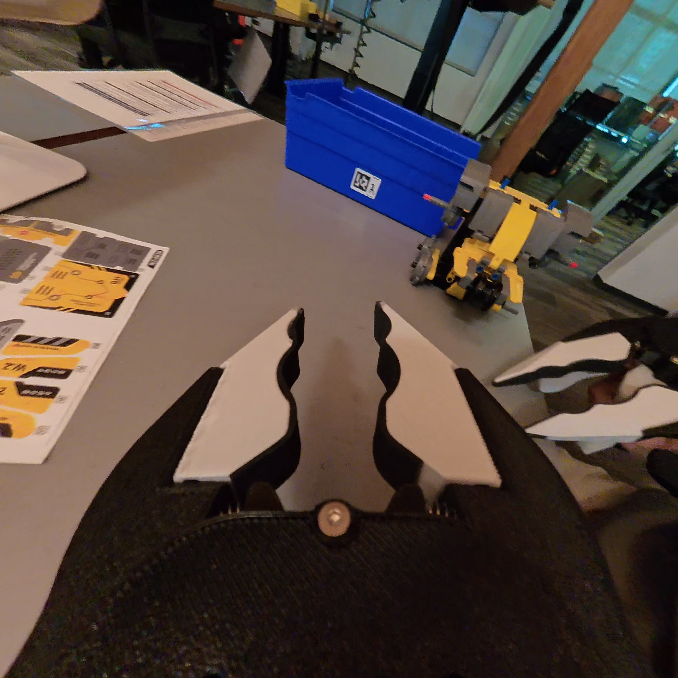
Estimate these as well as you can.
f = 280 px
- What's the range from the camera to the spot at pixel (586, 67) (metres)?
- 1.85 meters
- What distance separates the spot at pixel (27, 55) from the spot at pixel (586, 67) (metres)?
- 3.86 meters
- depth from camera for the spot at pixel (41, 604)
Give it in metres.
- 0.12 meters
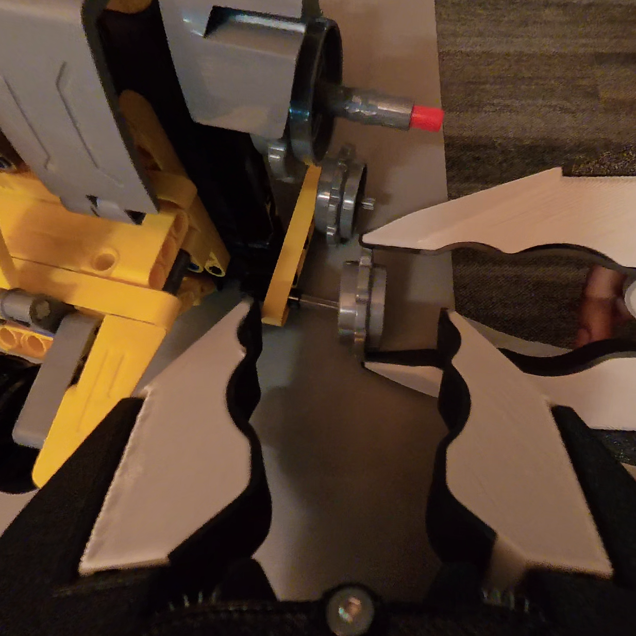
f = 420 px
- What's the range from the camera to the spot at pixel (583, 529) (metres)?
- 0.06 meters
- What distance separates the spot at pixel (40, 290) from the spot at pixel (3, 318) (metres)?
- 0.01 meters
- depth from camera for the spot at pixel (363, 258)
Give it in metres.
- 0.14 meters
